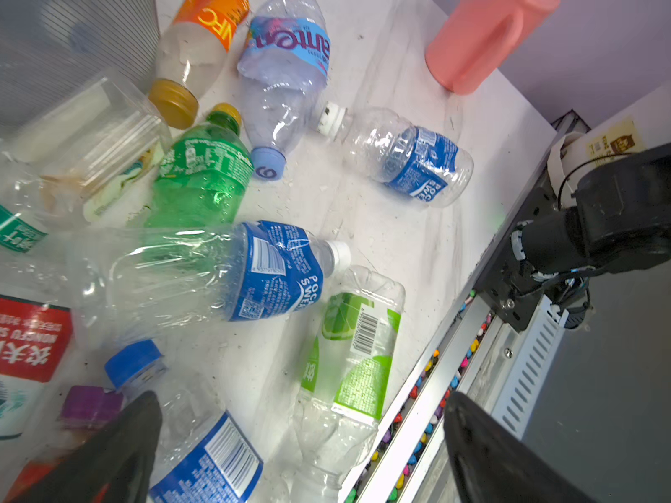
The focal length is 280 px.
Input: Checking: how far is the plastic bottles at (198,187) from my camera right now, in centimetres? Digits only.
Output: 20.5
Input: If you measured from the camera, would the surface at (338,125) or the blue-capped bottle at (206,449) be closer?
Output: blue-capped bottle at (206,449)
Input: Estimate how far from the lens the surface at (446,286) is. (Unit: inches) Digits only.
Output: 13.0
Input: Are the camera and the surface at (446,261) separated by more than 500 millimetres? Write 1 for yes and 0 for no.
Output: 0
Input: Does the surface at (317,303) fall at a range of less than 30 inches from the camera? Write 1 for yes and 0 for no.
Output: 1
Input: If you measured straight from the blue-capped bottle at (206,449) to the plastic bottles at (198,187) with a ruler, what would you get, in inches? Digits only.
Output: 6.4
